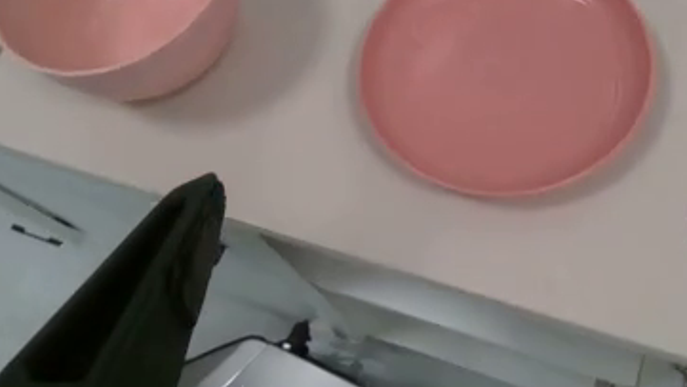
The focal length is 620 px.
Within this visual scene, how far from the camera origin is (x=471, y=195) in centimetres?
34.2

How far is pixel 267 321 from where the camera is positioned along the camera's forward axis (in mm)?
1170

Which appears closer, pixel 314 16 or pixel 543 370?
pixel 314 16

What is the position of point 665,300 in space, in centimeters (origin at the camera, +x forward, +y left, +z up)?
(29.4, -16.1, -5.4)

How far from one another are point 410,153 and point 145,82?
0.504ft

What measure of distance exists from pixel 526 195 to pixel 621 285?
0.219 ft

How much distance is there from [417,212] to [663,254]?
0.433ft

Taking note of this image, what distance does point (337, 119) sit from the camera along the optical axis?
38.3 centimetres

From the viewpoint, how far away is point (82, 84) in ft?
1.194

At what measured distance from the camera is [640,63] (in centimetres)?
32.9

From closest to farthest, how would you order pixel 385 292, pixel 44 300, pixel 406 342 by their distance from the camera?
pixel 385 292 → pixel 406 342 → pixel 44 300

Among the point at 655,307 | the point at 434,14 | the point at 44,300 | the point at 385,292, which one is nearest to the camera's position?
the point at 655,307

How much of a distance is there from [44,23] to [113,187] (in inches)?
4.37

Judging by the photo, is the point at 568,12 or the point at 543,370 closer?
the point at 568,12

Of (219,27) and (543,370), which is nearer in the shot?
(219,27)

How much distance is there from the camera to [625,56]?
0.338 meters

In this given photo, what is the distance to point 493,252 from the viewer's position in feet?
1.071

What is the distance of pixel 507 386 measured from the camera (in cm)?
99.5

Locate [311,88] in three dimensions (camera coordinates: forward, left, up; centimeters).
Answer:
(39.7, 1.9, 6.5)

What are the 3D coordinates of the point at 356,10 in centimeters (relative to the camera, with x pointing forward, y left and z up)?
(41.2, -0.9, 11.9)

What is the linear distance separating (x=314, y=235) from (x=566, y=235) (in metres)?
0.139

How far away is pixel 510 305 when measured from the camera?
0.316m

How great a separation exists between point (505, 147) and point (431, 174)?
46 mm
